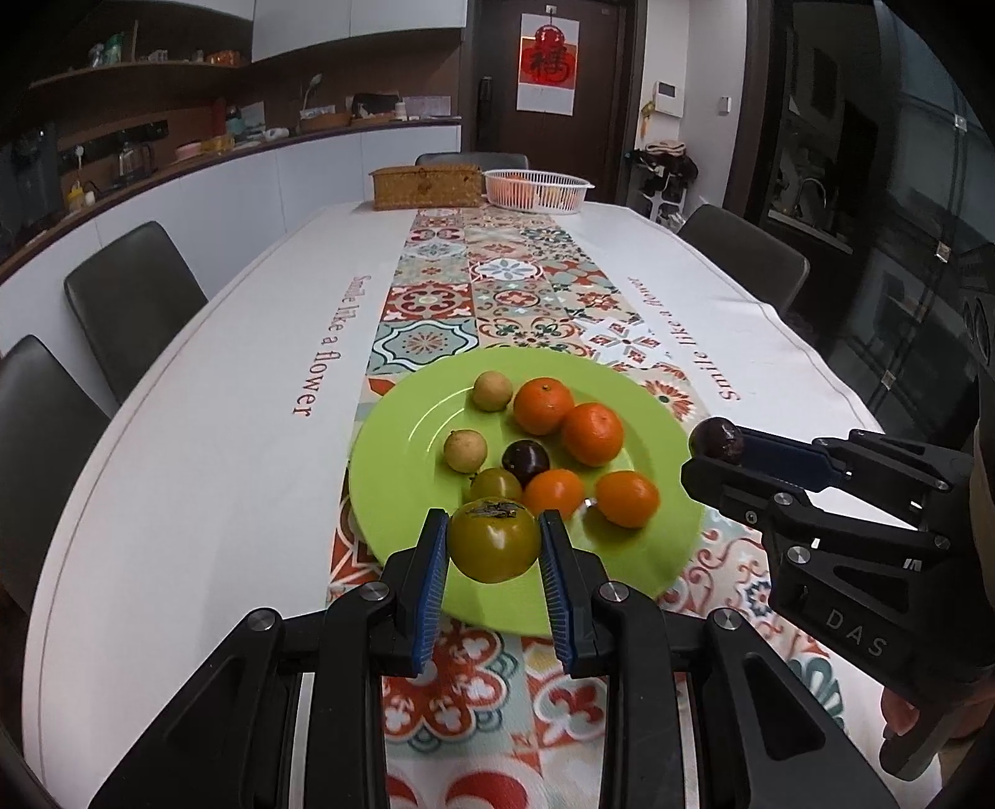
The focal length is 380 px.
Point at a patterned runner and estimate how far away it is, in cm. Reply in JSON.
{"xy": [436, 299], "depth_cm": 41.7}
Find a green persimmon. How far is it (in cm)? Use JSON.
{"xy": [495, 540], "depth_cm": 10.6}
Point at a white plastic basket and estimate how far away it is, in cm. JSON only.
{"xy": [536, 188], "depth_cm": 71.6}
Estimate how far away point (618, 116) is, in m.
1.631
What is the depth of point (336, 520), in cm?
21.0
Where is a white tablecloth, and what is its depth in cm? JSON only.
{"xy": [218, 405], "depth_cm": 27.9}
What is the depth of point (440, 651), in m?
0.160
